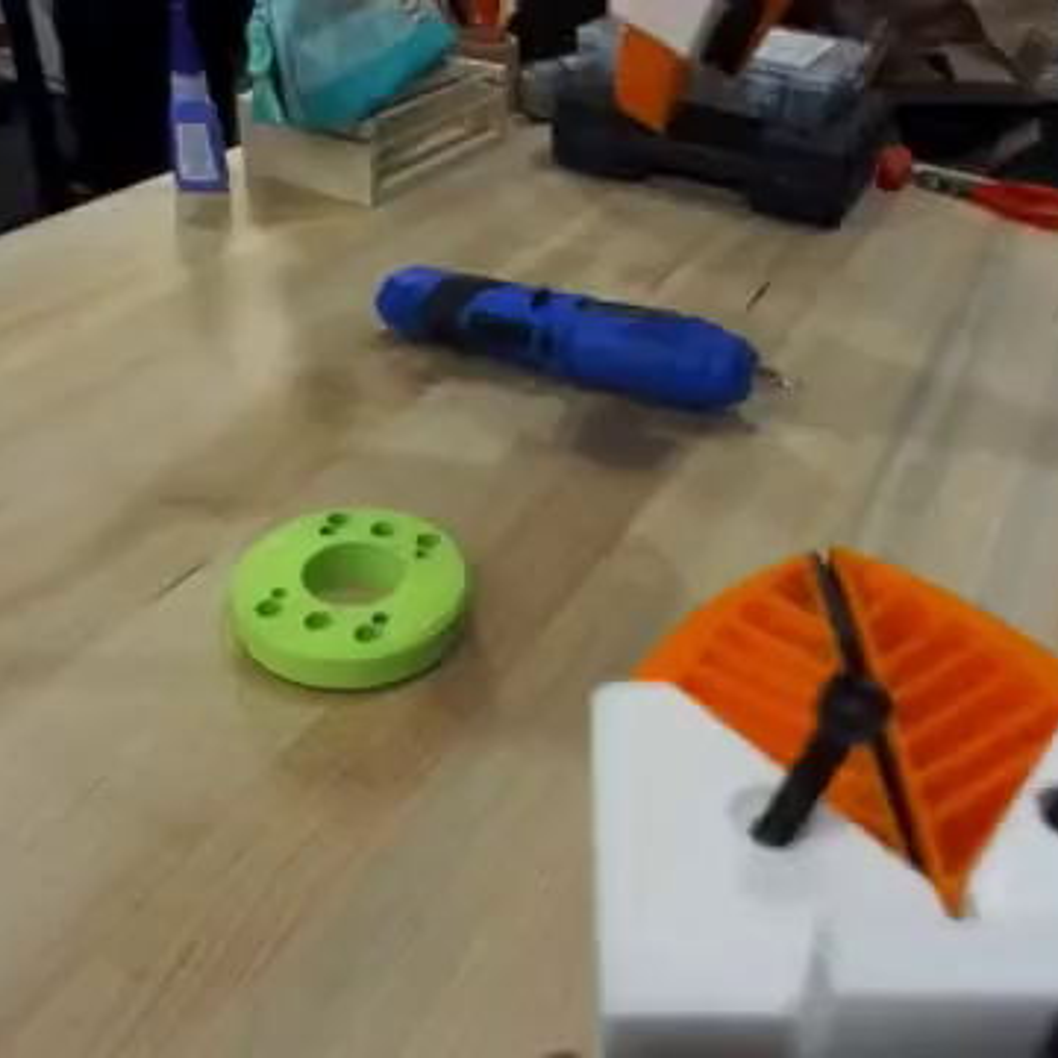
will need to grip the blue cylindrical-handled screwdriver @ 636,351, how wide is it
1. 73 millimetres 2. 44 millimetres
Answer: 2
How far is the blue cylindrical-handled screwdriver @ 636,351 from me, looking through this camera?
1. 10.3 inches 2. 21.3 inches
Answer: 2
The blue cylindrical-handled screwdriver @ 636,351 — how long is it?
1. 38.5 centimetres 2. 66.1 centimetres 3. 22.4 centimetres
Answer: 3
